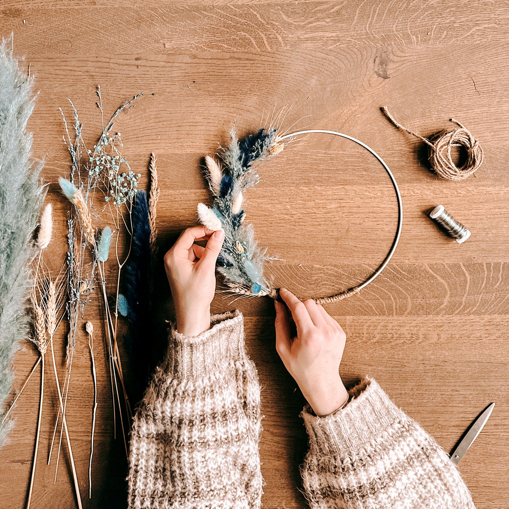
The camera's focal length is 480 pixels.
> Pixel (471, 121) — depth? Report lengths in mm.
679
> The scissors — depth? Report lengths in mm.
672
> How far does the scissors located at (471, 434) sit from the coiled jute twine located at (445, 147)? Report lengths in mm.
404
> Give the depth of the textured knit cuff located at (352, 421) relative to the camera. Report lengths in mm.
634
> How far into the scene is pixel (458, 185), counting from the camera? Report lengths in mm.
681
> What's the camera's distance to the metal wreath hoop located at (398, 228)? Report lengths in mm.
679
